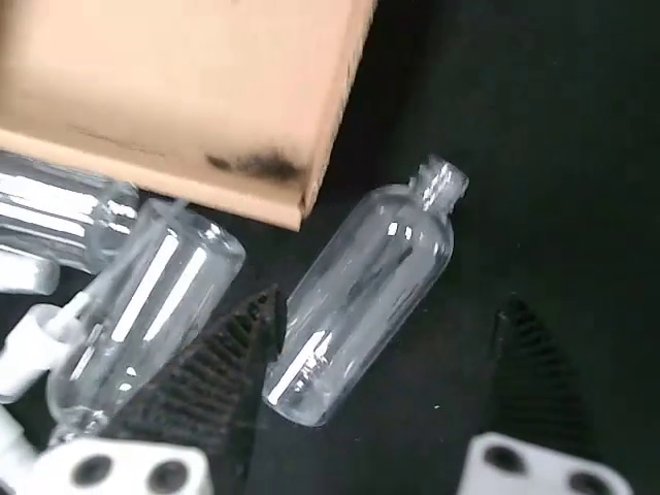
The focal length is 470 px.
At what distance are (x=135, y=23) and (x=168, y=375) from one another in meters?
0.151

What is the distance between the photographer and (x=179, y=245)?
174 mm

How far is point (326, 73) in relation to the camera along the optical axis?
0.188 meters

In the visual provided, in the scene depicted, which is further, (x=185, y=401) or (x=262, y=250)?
(x=262, y=250)

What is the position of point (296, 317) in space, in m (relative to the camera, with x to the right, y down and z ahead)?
(-0.011, 0.030, 0.188)

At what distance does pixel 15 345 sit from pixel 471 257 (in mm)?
194

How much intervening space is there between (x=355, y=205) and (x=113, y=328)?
108mm

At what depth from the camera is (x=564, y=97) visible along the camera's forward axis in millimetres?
192

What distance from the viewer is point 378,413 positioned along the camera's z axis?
21.6 cm

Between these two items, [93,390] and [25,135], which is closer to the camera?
[25,135]

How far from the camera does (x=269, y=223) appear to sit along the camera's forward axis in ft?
0.655

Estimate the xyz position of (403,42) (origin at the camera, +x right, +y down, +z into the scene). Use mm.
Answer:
(32, -80, 188)

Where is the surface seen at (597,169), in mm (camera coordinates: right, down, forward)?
(115, -30, 197)

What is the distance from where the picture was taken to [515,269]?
0.204m

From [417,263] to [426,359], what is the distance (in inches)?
2.18

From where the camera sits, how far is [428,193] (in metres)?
0.175

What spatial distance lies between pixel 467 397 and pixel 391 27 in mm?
164

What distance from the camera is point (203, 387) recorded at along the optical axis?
0.095 m

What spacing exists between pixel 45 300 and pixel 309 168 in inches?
5.02

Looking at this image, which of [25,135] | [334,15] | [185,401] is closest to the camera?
[185,401]

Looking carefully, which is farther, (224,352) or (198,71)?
(198,71)

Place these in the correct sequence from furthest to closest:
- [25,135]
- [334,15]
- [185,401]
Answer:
[334,15] → [25,135] → [185,401]

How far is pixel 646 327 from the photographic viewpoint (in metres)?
0.209
